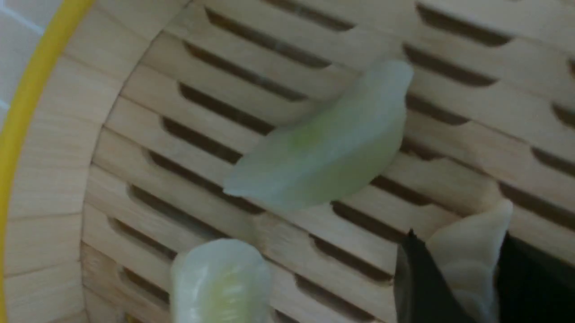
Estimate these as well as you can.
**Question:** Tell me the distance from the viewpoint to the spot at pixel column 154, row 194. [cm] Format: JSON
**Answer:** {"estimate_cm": 15.7}

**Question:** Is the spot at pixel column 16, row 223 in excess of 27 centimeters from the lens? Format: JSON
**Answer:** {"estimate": false}

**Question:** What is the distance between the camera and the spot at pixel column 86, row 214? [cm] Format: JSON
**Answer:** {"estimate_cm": 16.1}

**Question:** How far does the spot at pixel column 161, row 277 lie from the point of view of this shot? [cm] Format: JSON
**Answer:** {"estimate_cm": 15.3}

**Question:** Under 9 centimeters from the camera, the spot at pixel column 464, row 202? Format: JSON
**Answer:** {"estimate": false}

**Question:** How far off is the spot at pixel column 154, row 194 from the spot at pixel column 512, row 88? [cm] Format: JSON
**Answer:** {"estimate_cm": 13.0}

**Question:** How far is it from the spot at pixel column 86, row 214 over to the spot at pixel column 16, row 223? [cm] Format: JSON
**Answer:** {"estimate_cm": 3.0}

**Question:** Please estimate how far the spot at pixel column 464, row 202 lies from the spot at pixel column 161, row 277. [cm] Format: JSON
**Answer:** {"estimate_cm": 11.0}

